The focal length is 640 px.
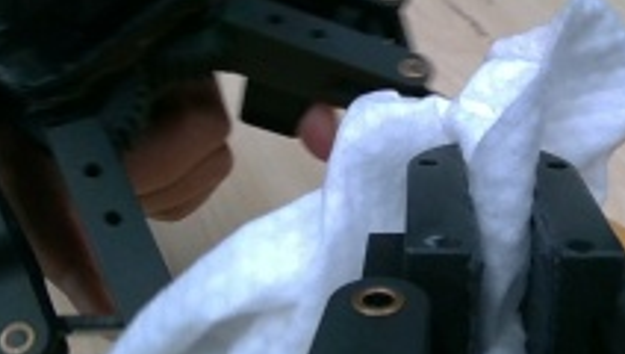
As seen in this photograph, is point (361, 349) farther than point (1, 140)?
No

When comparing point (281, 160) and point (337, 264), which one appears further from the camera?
point (281, 160)

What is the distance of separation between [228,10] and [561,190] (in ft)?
0.31

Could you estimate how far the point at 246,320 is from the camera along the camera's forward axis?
100mm

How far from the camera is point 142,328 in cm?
9.9

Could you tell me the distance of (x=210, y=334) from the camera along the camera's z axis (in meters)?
0.10

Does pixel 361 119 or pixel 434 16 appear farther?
pixel 434 16

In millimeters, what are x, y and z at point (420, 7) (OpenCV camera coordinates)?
(67, -106, 391)

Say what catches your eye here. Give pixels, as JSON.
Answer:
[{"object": "white wipe", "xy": [535, 113]}]

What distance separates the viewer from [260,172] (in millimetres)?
303

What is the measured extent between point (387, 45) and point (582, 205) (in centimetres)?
8.4

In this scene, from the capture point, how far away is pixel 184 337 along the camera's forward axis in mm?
99

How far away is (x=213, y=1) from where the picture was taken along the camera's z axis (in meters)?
0.15

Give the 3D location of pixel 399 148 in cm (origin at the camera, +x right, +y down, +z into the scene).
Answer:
(1.4, -0.5, 10.3)

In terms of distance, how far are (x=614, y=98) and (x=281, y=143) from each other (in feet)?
0.74

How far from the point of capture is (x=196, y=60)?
0.496ft

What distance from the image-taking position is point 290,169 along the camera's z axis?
30.3 centimetres
